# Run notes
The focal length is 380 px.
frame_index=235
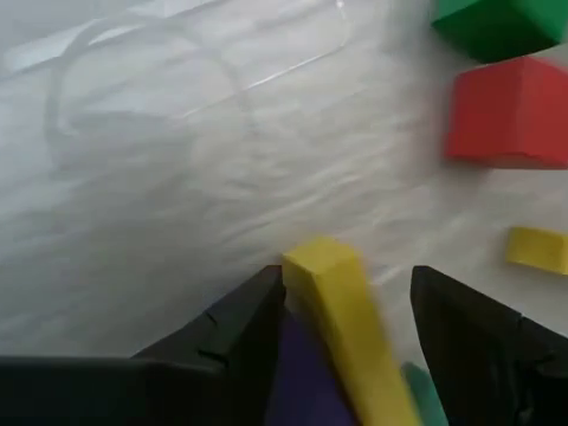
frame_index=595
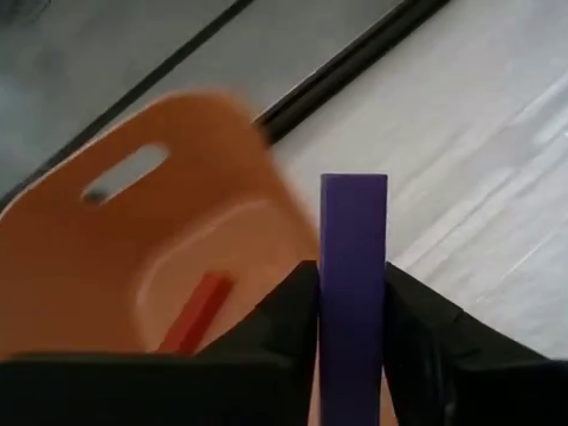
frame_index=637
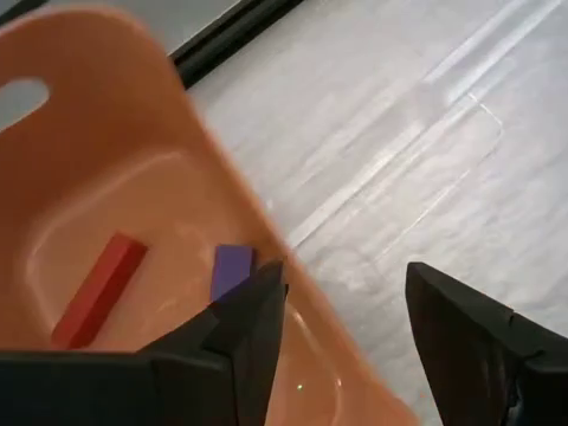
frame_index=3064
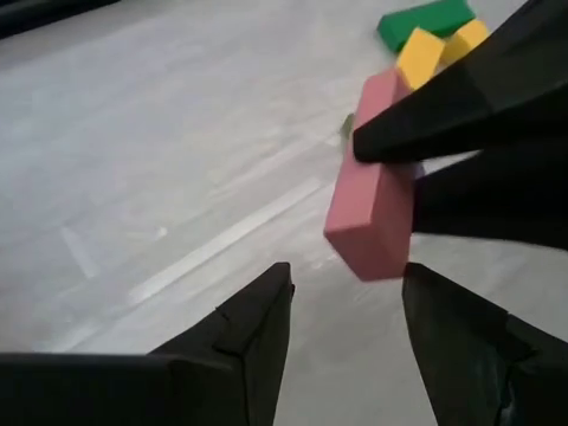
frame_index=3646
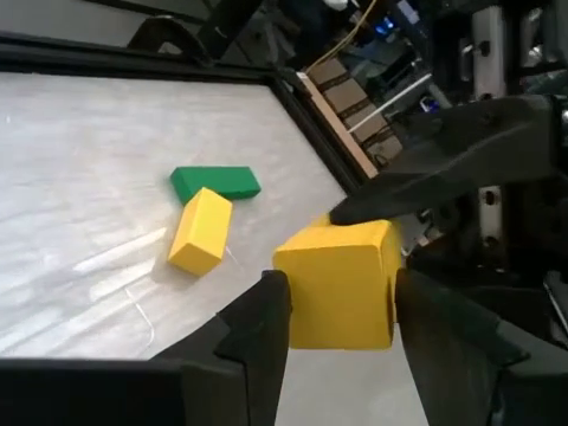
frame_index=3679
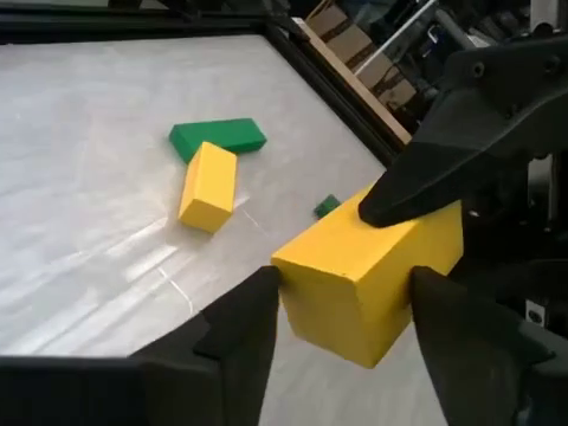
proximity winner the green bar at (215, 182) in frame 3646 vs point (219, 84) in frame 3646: The green bar at (215, 182) in frame 3646
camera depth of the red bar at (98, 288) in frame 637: 251 mm
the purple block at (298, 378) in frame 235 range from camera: 113 mm
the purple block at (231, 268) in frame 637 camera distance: 251 mm
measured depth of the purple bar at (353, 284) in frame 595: 85 mm
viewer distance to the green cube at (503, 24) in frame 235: 116 mm
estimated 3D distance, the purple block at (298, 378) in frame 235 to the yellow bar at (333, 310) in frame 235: 25 mm
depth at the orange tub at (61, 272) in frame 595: 270 mm
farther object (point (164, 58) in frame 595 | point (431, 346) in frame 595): Point (164, 58) in frame 595
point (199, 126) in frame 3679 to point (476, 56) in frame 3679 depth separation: 192 mm
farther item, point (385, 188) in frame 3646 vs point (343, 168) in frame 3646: Point (343, 168) in frame 3646
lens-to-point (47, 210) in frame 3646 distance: 250 mm
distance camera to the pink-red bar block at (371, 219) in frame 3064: 92 mm
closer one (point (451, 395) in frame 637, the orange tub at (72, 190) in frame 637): Point (451, 395) in frame 637
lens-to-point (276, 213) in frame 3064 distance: 279 mm
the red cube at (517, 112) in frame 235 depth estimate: 114 mm
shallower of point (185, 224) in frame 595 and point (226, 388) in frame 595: Point (226, 388) in frame 595
